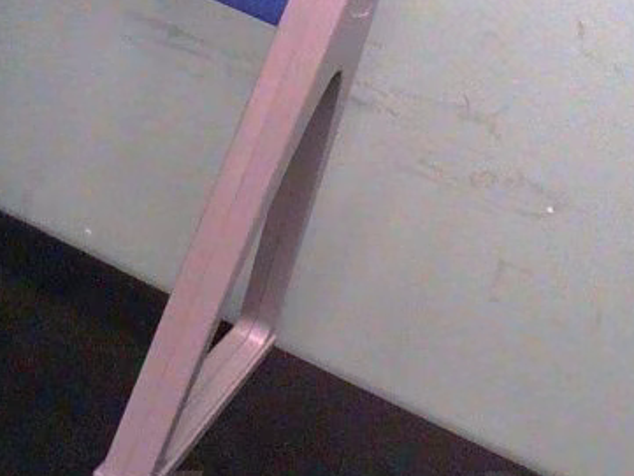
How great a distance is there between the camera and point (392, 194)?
0.402 m

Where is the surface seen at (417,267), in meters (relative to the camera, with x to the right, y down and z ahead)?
(0.059, 0.018, 0.411)

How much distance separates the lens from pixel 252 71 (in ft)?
1.333

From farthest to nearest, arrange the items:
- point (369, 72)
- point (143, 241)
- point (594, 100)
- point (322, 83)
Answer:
point (143, 241) → point (369, 72) → point (594, 100) → point (322, 83)

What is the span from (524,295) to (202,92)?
0.224m

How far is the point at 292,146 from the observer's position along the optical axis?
0.268 m

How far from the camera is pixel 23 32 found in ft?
1.440

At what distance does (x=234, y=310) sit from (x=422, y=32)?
20.8 centimetres

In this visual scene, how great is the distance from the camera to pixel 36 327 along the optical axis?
14.82 inches

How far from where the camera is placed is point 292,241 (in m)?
0.383

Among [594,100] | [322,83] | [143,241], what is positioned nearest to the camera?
[322,83]

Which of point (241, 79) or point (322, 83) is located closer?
point (322, 83)

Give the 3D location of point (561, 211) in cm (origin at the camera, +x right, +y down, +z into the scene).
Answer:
(13.3, -1.4, 38.0)

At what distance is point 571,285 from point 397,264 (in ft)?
0.325

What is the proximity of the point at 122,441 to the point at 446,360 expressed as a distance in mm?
211

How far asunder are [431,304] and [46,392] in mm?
220

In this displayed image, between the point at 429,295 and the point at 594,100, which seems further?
the point at 429,295

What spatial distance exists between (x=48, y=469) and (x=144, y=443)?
0.049 meters

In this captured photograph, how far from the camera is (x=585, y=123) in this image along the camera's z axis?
1.193 ft

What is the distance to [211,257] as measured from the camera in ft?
0.892

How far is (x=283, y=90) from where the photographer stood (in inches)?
10.23

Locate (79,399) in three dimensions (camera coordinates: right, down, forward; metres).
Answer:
(-0.118, 0.081, 0.339)

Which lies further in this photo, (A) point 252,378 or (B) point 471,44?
(A) point 252,378
